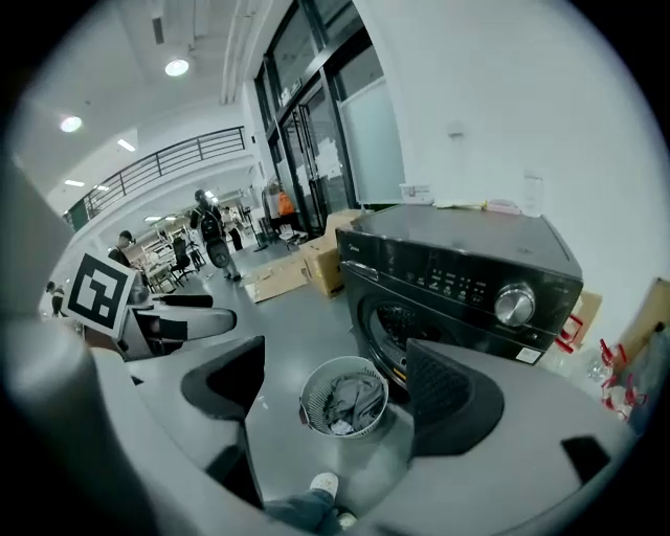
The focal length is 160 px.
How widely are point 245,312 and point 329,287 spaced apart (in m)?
0.999

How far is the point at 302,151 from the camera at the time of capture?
7.258ft

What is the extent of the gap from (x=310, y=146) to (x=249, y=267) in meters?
2.378

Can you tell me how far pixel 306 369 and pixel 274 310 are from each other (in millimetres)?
778

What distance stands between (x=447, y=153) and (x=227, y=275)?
3.361 metres

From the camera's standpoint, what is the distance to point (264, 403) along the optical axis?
28.34 inches

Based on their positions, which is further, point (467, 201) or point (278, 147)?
point (278, 147)

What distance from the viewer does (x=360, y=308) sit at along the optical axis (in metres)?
0.581

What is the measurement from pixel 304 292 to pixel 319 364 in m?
0.891

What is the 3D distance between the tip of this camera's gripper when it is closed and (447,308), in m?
0.275

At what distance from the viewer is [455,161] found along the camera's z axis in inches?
26.71

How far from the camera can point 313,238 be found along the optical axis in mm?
3389

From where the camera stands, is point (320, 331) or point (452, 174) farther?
point (320, 331)

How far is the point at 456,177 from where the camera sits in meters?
0.720

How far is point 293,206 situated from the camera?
3.048 metres

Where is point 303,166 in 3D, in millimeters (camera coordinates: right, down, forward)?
(-550, -1723, 2511)

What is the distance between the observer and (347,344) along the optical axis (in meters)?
1.030

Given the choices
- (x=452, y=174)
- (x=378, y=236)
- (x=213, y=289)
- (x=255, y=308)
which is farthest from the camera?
(x=213, y=289)

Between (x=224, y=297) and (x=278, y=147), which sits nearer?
(x=224, y=297)

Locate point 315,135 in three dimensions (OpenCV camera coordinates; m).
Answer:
(-0.266, -1.856, 1.897)

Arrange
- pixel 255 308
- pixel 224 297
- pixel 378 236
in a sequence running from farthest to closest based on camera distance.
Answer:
pixel 224 297 → pixel 255 308 → pixel 378 236

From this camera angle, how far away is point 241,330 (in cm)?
133.7

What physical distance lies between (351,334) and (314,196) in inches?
87.98

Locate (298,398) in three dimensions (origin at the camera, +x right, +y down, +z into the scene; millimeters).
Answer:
(-206, 785, 745)

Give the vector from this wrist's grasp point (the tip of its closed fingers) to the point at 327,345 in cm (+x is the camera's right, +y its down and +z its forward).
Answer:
(-4.3, 53.5, 94.7)

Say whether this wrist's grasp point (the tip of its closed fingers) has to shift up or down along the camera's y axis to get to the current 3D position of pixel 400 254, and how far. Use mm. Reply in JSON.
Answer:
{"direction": "up", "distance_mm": 72}

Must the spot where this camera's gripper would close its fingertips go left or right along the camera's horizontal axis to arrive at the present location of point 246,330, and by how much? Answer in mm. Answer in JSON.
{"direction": "left", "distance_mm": 827}
